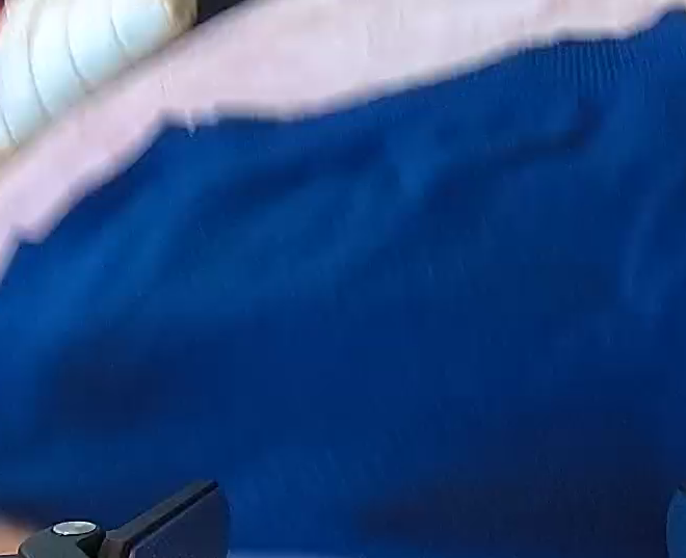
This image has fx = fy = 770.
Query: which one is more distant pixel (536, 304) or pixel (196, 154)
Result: Farther: pixel (196, 154)
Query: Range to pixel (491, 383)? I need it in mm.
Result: 190 millimetres from the camera.
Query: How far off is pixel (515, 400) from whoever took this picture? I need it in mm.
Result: Depth: 183 millimetres.
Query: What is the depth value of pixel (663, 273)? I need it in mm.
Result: I'd say 187 millimetres.
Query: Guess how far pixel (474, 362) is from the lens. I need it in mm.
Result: 198 millimetres.
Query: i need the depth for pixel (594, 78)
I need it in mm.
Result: The depth is 312 millimetres.
